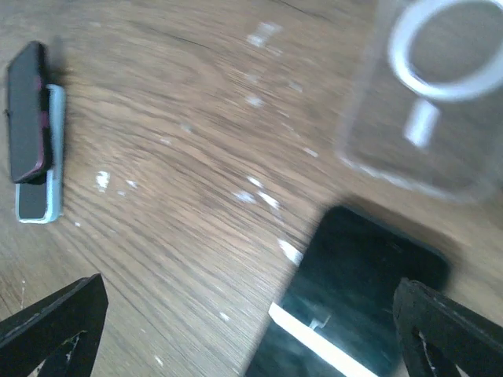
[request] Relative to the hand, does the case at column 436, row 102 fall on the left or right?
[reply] right
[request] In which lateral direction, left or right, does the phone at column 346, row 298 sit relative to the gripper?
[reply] right
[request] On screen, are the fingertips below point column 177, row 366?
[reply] nope
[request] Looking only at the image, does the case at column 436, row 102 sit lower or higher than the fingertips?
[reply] higher
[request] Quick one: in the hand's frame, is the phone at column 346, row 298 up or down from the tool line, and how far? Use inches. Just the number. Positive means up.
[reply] -2
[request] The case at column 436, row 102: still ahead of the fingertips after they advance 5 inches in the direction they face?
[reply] nope
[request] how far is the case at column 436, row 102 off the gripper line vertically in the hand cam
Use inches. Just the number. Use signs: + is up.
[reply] 2
